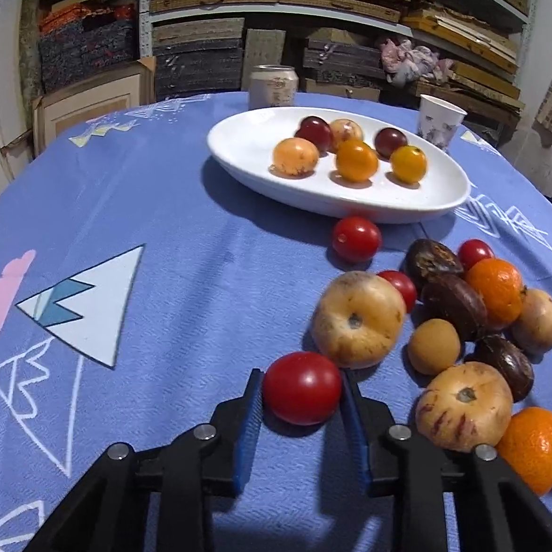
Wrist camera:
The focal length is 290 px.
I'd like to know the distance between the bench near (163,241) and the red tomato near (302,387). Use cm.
14.3 cm
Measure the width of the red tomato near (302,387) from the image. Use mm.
31 mm
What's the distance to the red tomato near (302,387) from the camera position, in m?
0.104 m
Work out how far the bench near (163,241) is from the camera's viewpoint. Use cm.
18.1 cm
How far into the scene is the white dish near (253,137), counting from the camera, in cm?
27.1 cm
